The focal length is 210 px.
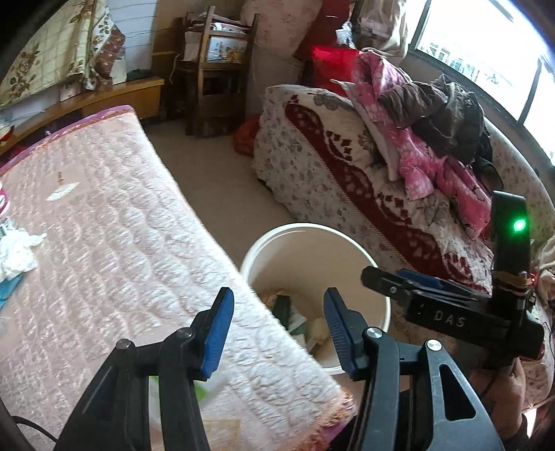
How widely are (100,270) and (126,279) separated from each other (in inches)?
1.45

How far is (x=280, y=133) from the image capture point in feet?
2.482

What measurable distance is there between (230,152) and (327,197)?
764 millimetres

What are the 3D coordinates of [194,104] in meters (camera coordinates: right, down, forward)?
(-0.505, -0.818, 1.047)

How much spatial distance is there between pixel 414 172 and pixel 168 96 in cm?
164.8

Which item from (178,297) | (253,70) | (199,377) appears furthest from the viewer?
(253,70)

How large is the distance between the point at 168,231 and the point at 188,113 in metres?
1.296

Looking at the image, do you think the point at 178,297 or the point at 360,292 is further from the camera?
the point at 360,292

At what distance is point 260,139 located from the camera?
88.2 cm

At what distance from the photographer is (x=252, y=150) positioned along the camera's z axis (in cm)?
114.4

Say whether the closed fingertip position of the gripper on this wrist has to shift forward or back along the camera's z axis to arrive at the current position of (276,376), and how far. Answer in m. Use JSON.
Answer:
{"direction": "forward", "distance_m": 0.020}

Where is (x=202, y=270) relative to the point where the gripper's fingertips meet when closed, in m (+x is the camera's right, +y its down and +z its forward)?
(-0.072, -0.003, 0.067)

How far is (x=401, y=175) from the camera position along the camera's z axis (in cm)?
51.3

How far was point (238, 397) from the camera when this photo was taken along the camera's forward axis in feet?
0.434

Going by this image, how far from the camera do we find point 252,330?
0.174 meters

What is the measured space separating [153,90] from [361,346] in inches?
59.26

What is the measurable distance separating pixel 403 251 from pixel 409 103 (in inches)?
17.33

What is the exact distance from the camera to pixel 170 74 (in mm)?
1066

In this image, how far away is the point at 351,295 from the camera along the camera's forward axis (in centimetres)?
42.4

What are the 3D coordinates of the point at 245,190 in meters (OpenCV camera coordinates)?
(-0.150, -0.227, 0.990)

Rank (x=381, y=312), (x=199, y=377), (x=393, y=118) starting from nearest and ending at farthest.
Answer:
(x=199, y=377) < (x=381, y=312) < (x=393, y=118)

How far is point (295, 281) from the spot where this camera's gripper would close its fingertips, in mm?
400

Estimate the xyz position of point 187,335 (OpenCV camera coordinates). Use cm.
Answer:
(-3.6, 3.9, 7.5)

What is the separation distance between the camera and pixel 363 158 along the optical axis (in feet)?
1.862

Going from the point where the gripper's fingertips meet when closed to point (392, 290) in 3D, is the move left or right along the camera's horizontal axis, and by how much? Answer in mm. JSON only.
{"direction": "right", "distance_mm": 89}

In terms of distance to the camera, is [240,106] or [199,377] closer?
[199,377]

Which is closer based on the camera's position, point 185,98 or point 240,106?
point 185,98
